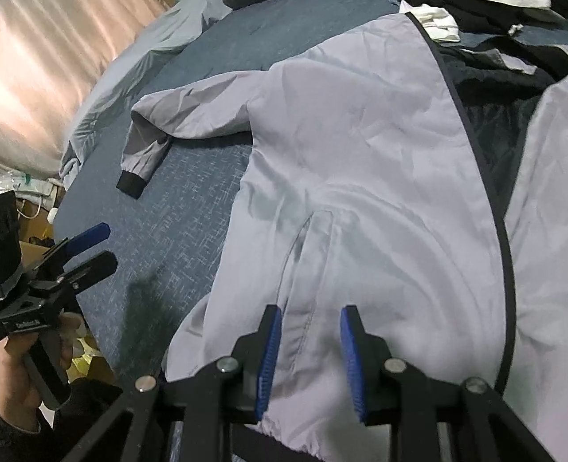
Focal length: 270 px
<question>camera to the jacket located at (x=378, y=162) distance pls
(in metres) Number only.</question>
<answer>0.221</answer>
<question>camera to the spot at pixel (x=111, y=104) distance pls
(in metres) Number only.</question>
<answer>0.734</answer>
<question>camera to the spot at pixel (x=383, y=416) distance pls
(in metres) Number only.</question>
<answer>0.059</answer>
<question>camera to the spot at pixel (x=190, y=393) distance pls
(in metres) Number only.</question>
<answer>0.064</answer>
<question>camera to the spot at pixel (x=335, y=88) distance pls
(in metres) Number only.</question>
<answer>0.249</answer>
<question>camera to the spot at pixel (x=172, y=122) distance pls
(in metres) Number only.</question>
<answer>0.366</answer>
